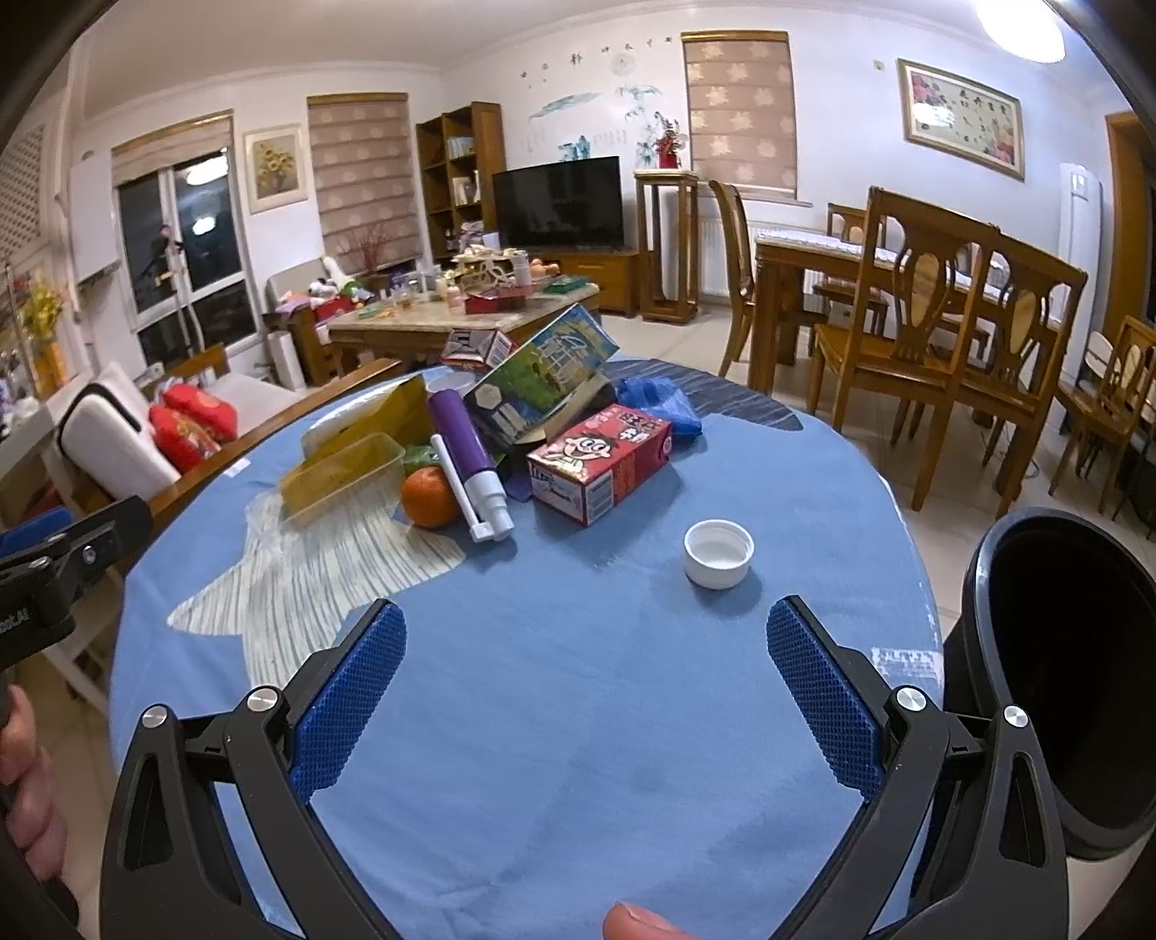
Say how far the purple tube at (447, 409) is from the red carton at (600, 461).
About 10.5 cm.
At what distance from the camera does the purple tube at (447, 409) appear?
About 27.8 cm.
